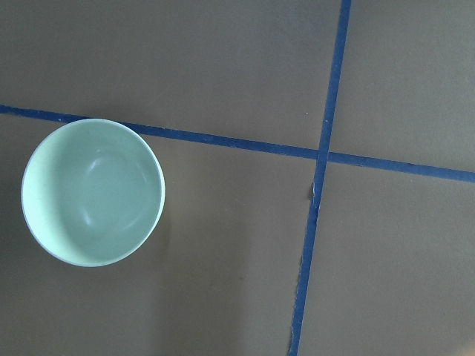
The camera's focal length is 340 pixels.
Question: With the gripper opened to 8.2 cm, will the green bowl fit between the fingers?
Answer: nope

